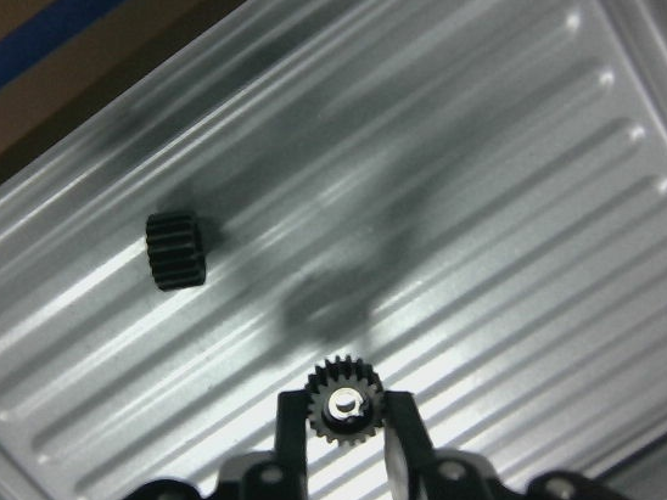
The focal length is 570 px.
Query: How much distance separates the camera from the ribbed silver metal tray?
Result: The camera is 16.4cm from the ribbed silver metal tray.
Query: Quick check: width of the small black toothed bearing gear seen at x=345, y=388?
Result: Just about 1.9cm.
